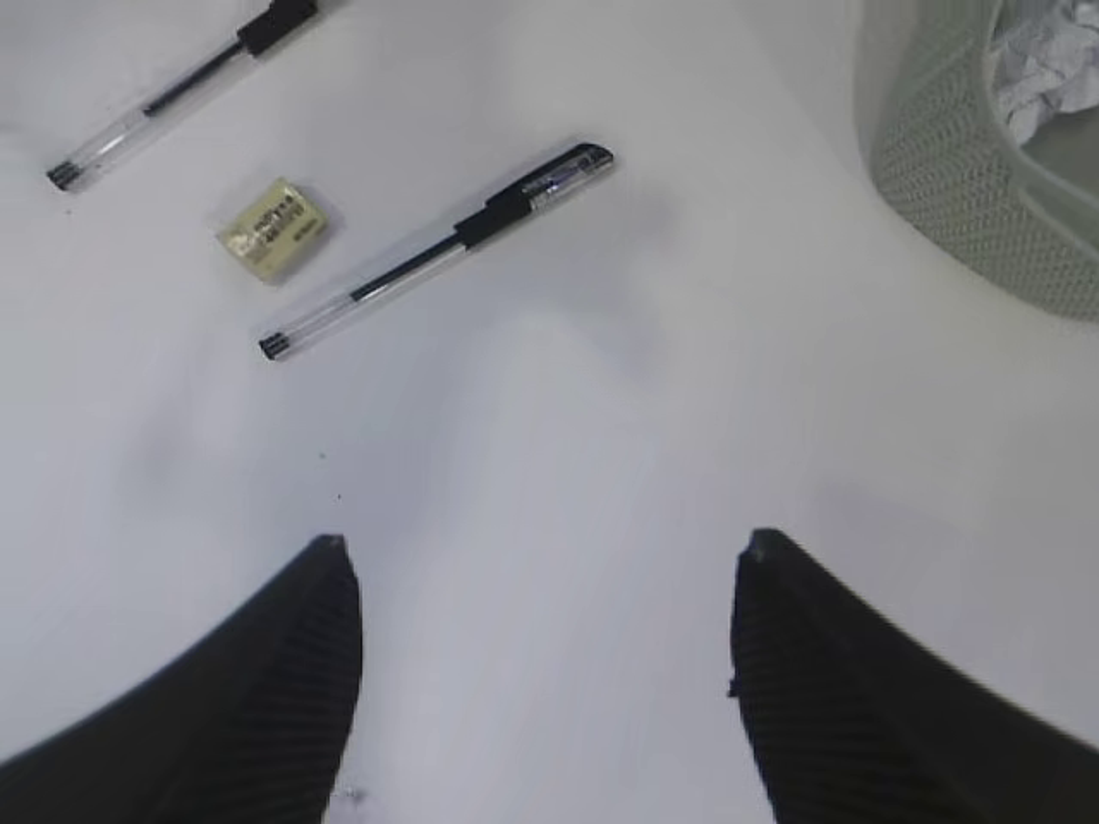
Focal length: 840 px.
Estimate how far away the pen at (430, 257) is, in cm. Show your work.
Real size: about 14.9 cm
Edges: (268, 356), (606, 150)
Size in the image = sqrt((606 - 268)^2 + (356 - 150)^2) = 396 px
Distance from the camera = focal length * real size / size in the image = 840 * 14.9 / 396 = 31.6 cm
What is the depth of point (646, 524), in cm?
32.6
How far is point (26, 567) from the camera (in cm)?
29.2
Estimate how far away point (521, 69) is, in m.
0.33
